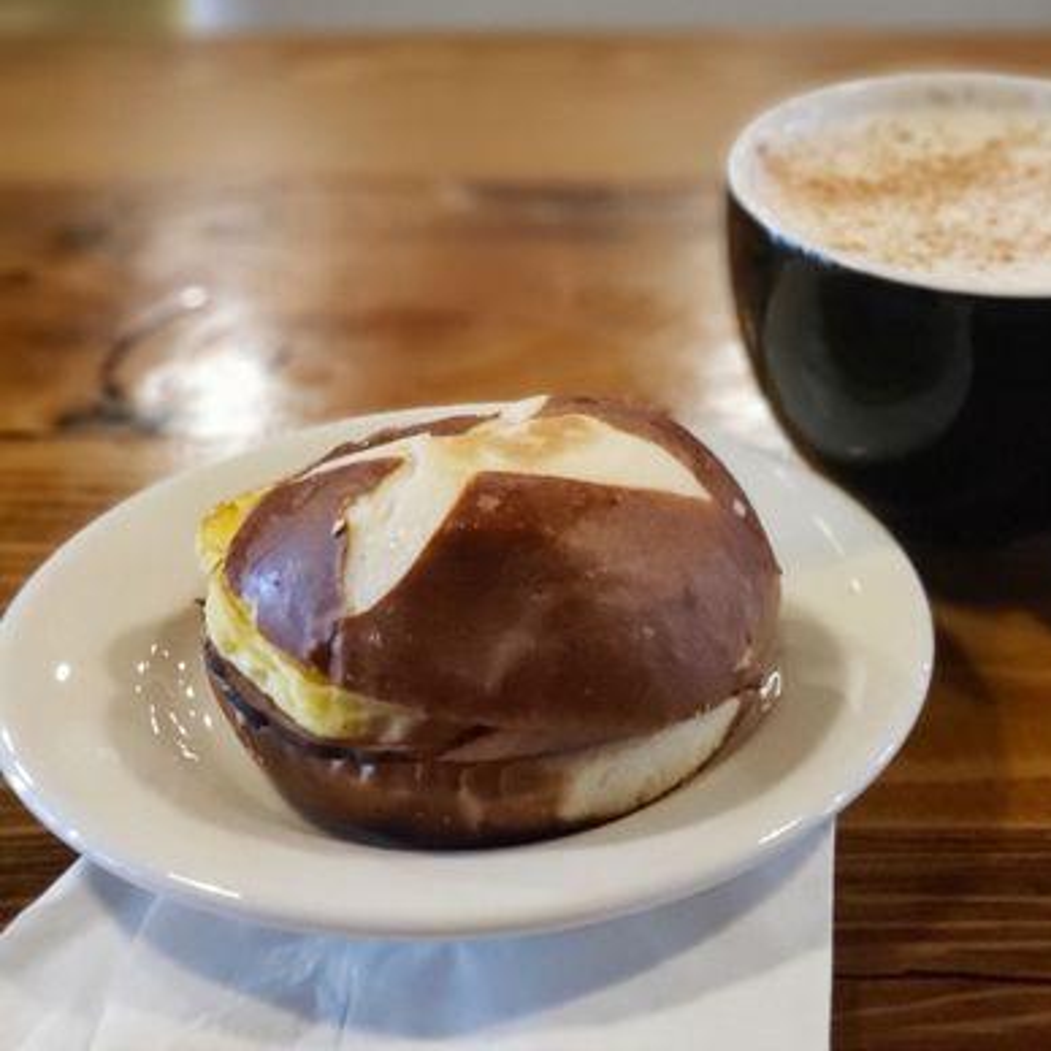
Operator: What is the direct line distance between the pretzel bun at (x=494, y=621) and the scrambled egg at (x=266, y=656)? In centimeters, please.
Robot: Roughly 4.3 centimeters.
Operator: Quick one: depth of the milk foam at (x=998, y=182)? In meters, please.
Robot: The camera is 0.571 meters from the milk foam at (x=998, y=182).
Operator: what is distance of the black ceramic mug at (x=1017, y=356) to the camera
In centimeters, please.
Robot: Roughly 50.2 centimeters from the viewpoint.
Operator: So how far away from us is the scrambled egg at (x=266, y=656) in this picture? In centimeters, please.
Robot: It's about 43.0 centimeters away.
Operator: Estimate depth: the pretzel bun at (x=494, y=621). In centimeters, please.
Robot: It's about 41.7 centimeters away.
